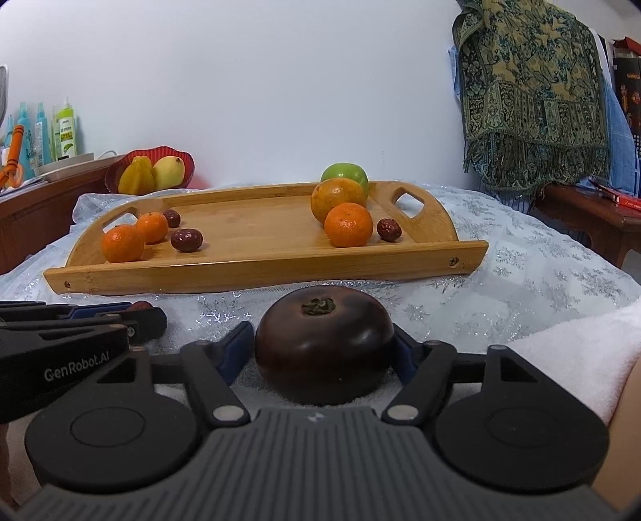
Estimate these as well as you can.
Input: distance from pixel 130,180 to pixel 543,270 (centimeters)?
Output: Roughly 67.2cm.
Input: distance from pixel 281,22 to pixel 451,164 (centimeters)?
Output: Roughly 59.4cm.
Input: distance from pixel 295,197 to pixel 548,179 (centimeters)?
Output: Roughly 66.4cm.
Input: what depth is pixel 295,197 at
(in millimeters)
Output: It's about 420mm away.
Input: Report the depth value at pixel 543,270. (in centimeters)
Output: That's 22.0cm.
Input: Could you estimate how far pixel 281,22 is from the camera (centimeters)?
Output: The depth is 58.6cm.
